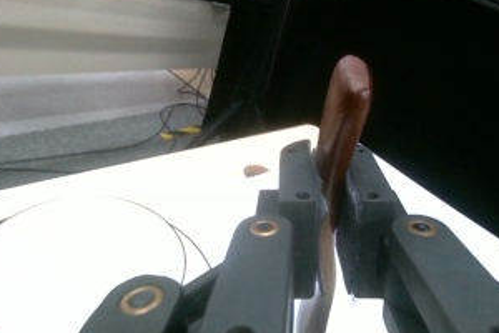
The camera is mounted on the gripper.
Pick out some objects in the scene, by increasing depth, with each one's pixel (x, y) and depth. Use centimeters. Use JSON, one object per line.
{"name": "black cable", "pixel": [168, 132], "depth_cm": 176.8}
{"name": "black cable", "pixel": [203, 74], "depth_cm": 215.4}

